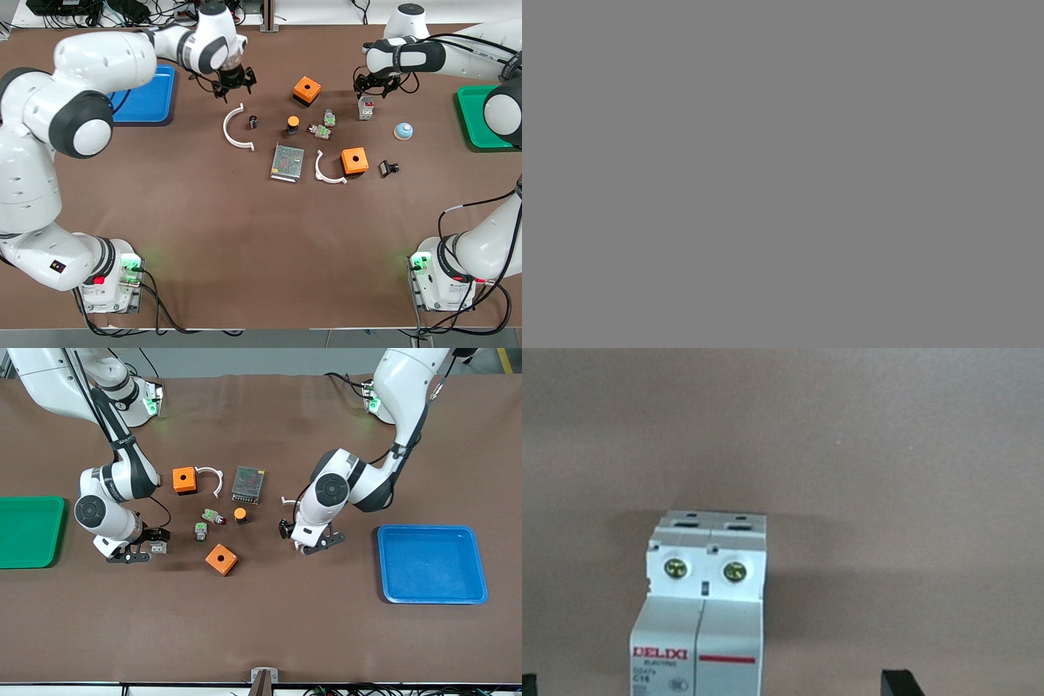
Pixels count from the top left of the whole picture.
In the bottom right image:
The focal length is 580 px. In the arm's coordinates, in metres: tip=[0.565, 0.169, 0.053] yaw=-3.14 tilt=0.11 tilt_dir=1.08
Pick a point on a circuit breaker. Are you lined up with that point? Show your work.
Circuit breaker: at (700, 672)
Spot straight below the gripper: (709, 683)
Gap right in the picture ≈ -0.002 m
Gap up in the picture ≈ 0.005 m
Picture right, in the arm's axes = (cos(yaw), sin(yaw)) = (cos(-3.14), sin(-3.14)) = (-1.000, -0.002)
Picture up, in the arm's axes = (-sin(yaw), cos(yaw)) = (0.002, -1.000)
Move = gap right · picture right + gap up · picture up = -0.002 · (-1.000, -0.002) + 0.005 · (0.002, -1.000) = (0.002, -0.005) m
Target = tip + move = (0.565, 0.169) + (0.002, -0.005) = (0.567, 0.164) m
Length of the move = √(0.002² + (-0.005)²) = 0.005 m
Lined up (within 0.02 m)? 0.005 < 0.02, so yes
